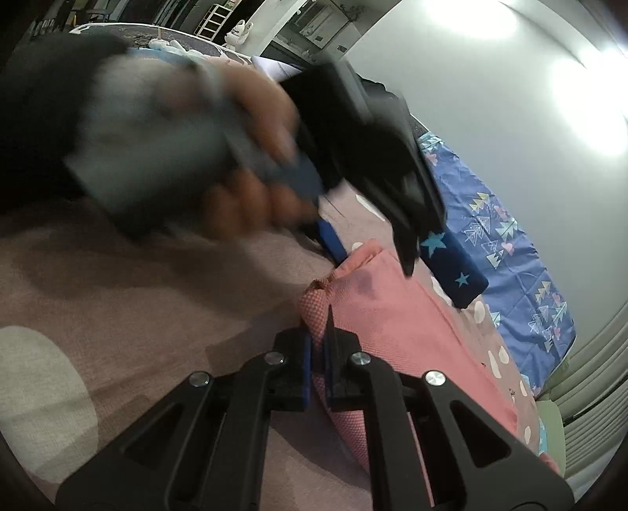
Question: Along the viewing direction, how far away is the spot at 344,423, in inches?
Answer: about 3.7 inches

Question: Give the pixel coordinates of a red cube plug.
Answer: red cube plug not visible

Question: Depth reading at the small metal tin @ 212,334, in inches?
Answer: can't see any small metal tin

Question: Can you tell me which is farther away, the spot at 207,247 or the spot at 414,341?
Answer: the spot at 414,341

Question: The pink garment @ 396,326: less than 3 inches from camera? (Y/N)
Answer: N

